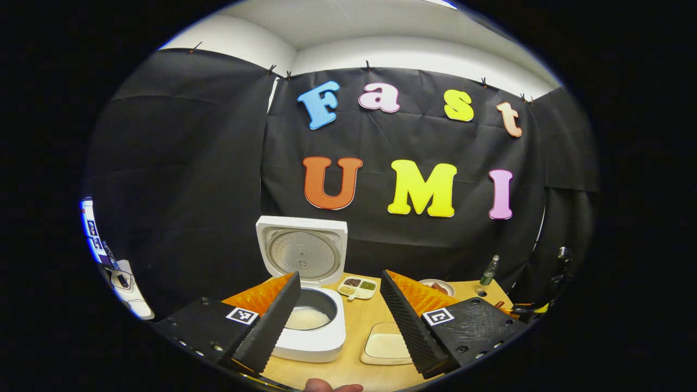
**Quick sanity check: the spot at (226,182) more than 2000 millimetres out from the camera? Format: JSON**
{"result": false}

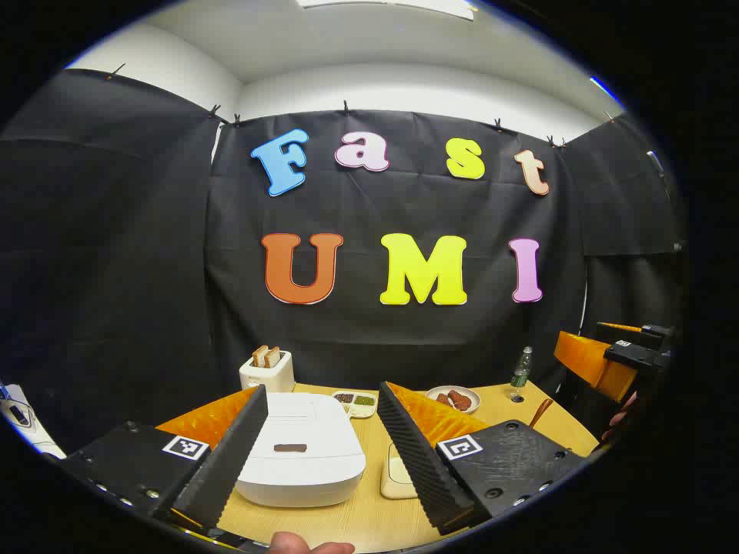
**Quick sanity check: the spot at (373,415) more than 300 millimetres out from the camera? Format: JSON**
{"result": true}

